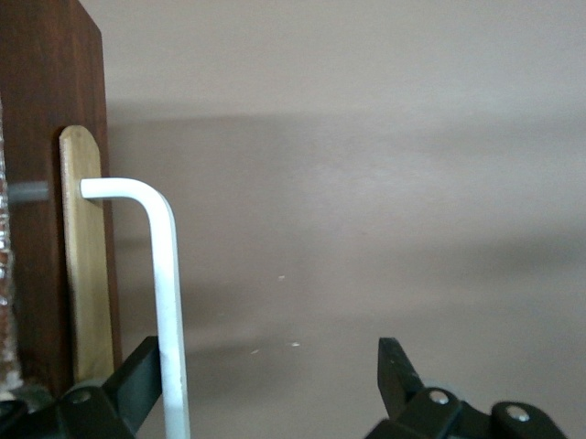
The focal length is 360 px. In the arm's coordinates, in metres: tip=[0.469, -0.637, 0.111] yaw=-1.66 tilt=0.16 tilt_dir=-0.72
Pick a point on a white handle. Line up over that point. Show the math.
White handle: at (94, 187)
Where the gripper would land: (269, 307)
Error right in the image ~ -0.071 m
Error up in the image ~ 0.076 m
Image right, in the arm's axes = (cos(yaw), sin(yaw)) = (cos(-1.66), sin(-1.66)) = (-0.089, -0.996)
Image up, in the arm's axes = (-sin(yaw), cos(yaw)) = (0.996, -0.089)
Move = error right * image right + error up * image up = -0.071 * (-0.089, -0.996) + 0.076 * (0.996, -0.089) = (0.082, 0.064) m
Target = tip + move = (0.469, -0.637) + (0.082, 0.064) = (0.551, -0.573) m
Distance to move = sqrt(0.082**2 + 0.064**2) = 0.104 m
Lined up already (within 0.02 m)? 0.104 >= 0.02, so no
